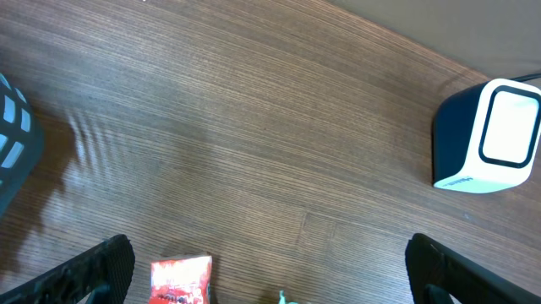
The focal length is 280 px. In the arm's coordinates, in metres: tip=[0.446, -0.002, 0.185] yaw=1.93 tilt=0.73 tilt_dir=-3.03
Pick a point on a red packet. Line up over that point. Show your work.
Red packet: pixel (181, 274)
Going straight down, the gripper lands at: (227, 231)
Gap right in the image ≈ -0.040 m
Gap up in the image ≈ -0.036 m
Image right, in the arm's axes = (cos(yaw), sin(yaw)) = (cos(1.93), sin(1.93)) = (-0.352, 0.936)
Image up, in the arm's axes = (-sin(yaw), cos(yaw)) = (-0.936, -0.352)
Move = gap right × image right + gap up × image up = -0.040 × (-0.352, 0.936) + (-0.036) × (-0.936, -0.352) = (0.048, -0.025) m
New position = tip + move = (0.446, -0.002) + (0.048, -0.025) = (0.494, -0.027) m
Length of the move = √(0.048² + (-0.025)²) = 0.054 m
Lined up before moving (within 0.02 m)? 0.054 ≥ 0.02, so no
